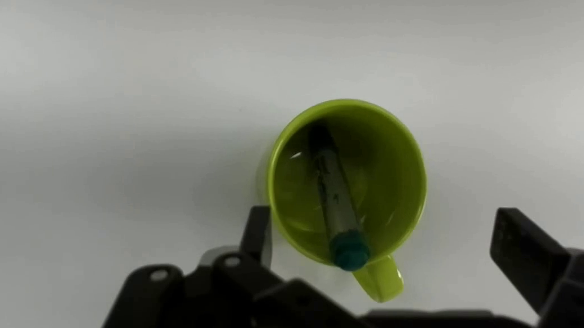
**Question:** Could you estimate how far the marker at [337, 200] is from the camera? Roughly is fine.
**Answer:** 22 centimeters

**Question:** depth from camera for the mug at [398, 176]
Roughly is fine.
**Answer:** 24 centimeters

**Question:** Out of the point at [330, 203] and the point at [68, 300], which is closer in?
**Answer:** the point at [330, 203]

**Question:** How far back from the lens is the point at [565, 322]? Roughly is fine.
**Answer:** 8 centimeters

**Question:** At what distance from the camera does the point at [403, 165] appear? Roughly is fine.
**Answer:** 23 centimeters

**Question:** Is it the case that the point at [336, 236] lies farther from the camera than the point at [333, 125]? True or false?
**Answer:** false

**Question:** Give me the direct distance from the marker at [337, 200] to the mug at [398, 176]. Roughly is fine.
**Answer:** 5 centimeters

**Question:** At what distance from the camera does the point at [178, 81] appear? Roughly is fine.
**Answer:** 29 centimeters

